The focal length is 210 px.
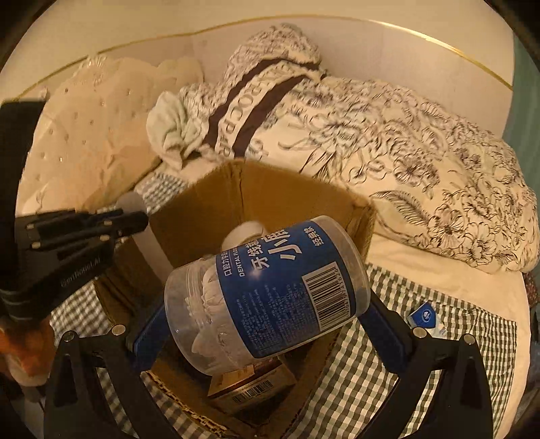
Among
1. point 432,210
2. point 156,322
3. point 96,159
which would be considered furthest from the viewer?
point 96,159

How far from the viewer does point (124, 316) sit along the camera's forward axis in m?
0.171

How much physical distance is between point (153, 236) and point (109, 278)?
8.4 centimetres

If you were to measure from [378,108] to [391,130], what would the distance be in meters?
0.083

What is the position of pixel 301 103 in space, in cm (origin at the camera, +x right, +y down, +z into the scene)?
(6.5, -25.5, 37.3)

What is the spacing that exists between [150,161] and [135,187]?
99mm

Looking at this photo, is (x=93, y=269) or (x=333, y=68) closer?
(x=93, y=269)

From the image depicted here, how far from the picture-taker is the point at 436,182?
31.2 cm

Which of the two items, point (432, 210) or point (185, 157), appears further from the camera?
point (185, 157)

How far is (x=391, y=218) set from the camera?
1.130 feet

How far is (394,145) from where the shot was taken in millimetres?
336

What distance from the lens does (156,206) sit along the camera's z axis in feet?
1.477

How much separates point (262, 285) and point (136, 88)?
1428 mm

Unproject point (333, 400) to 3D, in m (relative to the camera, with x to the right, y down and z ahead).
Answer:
(0.083, 0.228, 0.193)

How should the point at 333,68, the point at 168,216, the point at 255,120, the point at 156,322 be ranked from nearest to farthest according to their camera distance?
1. the point at 156,322
2. the point at 168,216
3. the point at 255,120
4. the point at 333,68

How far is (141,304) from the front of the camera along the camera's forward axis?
228mm

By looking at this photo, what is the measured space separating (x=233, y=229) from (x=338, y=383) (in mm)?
307

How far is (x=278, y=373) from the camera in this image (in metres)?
0.138

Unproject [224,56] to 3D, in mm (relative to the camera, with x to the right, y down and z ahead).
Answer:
(-312, -1172, 1059)

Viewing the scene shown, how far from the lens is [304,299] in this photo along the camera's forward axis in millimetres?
80

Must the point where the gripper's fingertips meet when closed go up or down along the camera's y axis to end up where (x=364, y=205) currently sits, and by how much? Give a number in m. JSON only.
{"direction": "up", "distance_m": 0.062}

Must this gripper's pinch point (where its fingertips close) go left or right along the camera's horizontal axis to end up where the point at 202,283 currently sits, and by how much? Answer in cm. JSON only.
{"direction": "left", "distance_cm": 3.1}

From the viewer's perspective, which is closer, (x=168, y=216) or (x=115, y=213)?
(x=115, y=213)

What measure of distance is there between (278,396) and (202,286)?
0.132 meters

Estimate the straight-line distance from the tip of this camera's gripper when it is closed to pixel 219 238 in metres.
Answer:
0.237

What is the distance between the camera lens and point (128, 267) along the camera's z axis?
20.0 cm

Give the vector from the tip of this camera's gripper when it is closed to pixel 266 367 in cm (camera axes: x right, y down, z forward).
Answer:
(-0.4, 7.7, 1.2)
